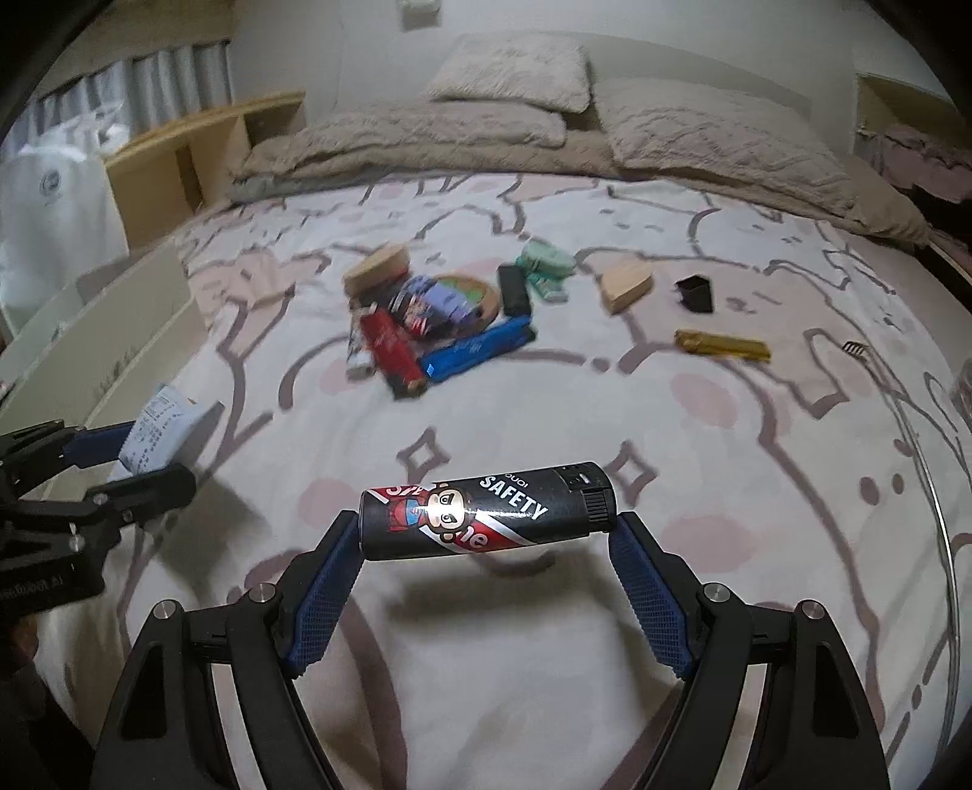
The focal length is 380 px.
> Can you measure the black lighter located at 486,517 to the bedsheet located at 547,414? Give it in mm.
99 millimeters
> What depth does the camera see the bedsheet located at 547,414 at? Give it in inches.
7.7 inches
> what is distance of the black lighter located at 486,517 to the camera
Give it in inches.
4.2 inches
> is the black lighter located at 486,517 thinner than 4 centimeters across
yes
